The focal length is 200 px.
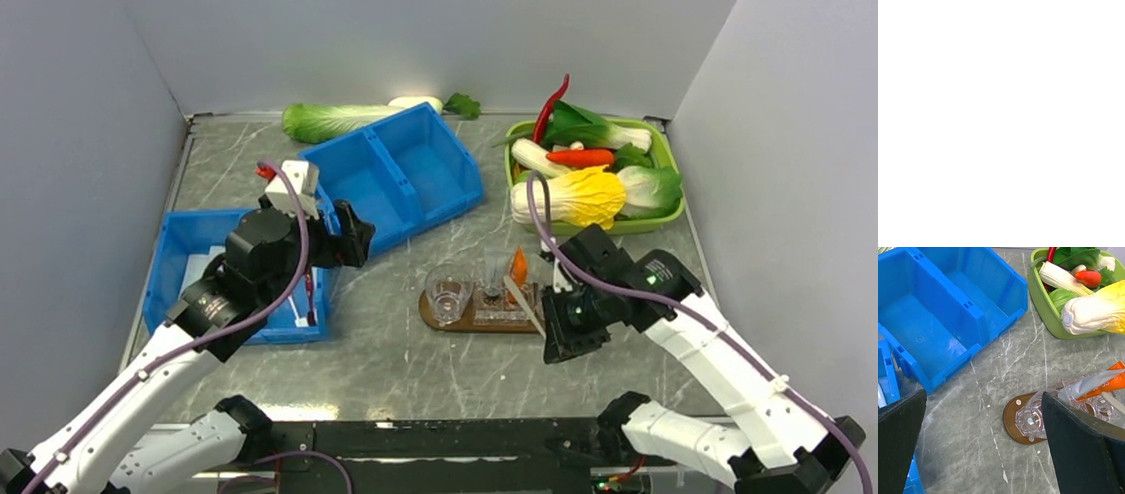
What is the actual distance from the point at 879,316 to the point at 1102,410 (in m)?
0.54

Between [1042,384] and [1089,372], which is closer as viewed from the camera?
[1042,384]

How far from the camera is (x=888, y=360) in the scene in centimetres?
28.5

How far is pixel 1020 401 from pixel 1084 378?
0.442 feet

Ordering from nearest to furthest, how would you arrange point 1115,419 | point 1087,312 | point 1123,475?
point 1123,475
point 1087,312
point 1115,419

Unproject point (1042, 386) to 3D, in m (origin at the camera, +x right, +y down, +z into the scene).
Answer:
(0.096, 0.039, 0.487)

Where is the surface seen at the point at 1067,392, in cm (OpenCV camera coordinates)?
(11.9, 4.1, 37.3)

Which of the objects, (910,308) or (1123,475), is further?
(910,308)

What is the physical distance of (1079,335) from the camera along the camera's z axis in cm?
54.7

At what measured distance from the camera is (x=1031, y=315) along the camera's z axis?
0.56 m

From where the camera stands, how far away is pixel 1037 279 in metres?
0.51

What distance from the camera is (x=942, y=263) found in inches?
18.72

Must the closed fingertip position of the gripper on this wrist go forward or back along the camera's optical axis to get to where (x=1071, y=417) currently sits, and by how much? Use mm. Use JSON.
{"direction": "back", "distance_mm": 51}

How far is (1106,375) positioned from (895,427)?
316 millimetres

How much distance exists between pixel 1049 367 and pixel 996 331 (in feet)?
0.56

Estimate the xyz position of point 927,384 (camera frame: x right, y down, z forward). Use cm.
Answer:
(-12.5, 2.3, 33.4)

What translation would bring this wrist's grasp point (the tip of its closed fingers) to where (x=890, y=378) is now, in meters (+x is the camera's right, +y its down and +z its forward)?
(-0.145, -0.008, 0.128)

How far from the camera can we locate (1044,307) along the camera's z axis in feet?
1.73

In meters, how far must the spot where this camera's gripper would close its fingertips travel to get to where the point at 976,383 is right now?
0.29

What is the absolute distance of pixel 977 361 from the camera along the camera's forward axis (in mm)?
455

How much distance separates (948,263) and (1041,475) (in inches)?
20.79

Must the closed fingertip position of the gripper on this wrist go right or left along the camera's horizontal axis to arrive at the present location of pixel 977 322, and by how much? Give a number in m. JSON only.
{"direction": "left", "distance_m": 0.031}

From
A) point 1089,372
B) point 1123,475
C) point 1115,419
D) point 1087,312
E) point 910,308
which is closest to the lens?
point 1123,475

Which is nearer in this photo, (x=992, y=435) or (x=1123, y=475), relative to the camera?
(x=1123, y=475)

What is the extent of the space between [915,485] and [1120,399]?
0.53 meters

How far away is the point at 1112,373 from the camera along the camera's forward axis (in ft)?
1.05

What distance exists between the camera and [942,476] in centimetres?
34.9
